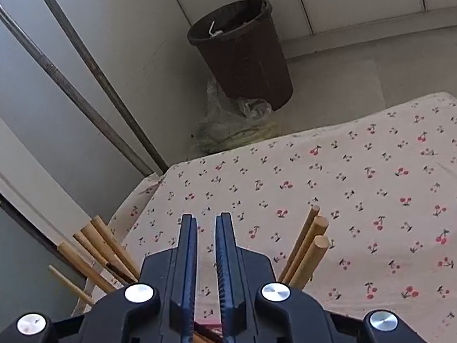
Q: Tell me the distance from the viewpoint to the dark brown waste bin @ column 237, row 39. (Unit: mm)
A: approximately 868 millimetres
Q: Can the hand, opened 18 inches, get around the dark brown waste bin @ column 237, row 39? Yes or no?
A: yes
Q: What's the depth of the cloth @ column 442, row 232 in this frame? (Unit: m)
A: approximately 0.285 metres
